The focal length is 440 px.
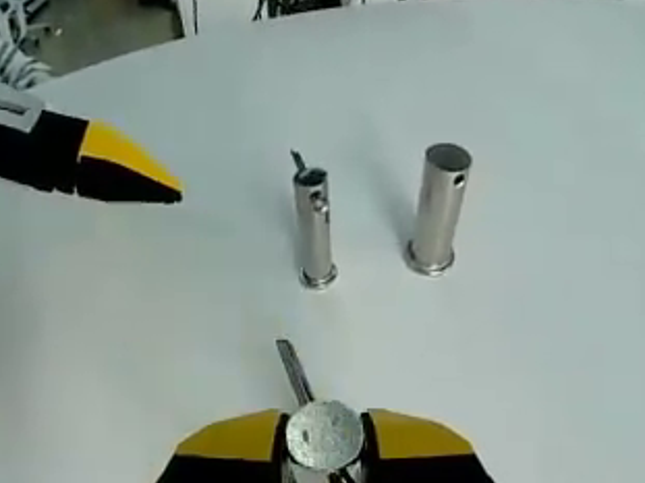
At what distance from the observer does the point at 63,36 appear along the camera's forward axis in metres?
2.622

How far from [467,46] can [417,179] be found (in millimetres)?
232

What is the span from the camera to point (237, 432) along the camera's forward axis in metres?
0.098

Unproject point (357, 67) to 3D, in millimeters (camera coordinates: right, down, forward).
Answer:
(33, -155, 369)

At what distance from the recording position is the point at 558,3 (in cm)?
54.0

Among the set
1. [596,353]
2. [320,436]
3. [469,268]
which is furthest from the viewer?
[469,268]

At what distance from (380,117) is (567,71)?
0.744ft

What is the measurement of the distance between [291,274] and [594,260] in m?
0.168

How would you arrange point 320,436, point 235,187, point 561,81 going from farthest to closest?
point 561,81, point 235,187, point 320,436

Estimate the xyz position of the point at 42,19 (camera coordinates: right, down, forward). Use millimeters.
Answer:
(-2503, -1974, 2971)

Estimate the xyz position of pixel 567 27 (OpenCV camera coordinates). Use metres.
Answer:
(0.325, -0.273, 0.460)

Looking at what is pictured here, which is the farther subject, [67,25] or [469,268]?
[67,25]

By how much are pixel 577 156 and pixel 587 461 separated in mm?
215

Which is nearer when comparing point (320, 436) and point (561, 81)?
point (320, 436)

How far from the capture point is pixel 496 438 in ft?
0.510

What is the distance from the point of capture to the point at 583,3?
56.1 centimetres

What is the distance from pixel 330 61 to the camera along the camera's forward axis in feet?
1.241

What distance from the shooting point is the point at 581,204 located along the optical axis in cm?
24.2

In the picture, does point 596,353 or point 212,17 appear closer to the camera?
point 596,353

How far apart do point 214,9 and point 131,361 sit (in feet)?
6.447

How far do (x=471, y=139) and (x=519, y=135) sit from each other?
0.132 ft

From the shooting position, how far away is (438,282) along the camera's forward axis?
0.689 feet

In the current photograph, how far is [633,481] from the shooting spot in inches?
5.15
